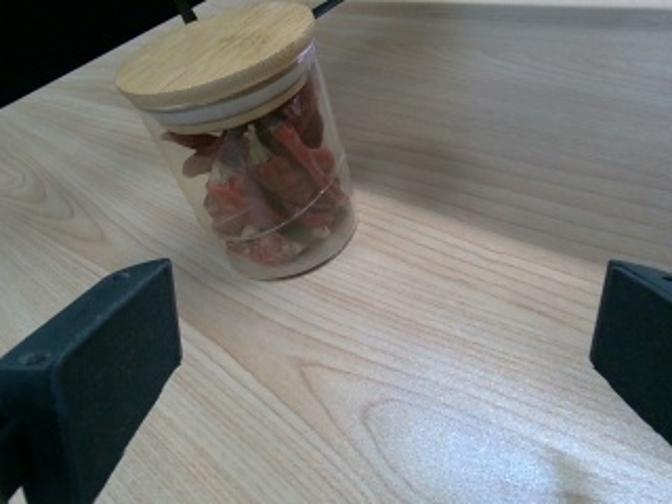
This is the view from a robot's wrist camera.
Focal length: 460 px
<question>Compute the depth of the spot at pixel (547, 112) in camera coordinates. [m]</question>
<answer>Depth: 0.211 meters.</answer>
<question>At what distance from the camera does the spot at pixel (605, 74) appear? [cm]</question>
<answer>Around 22.2 centimeters.</answer>
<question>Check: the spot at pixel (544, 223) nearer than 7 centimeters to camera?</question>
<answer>no</answer>
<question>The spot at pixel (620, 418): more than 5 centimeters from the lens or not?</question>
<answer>yes</answer>
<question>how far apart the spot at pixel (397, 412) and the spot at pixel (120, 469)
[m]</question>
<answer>It comes to 0.084 meters.</answer>
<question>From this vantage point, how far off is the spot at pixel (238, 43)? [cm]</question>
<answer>The spot at pixel (238, 43) sits about 13.9 centimeters away.</answer>
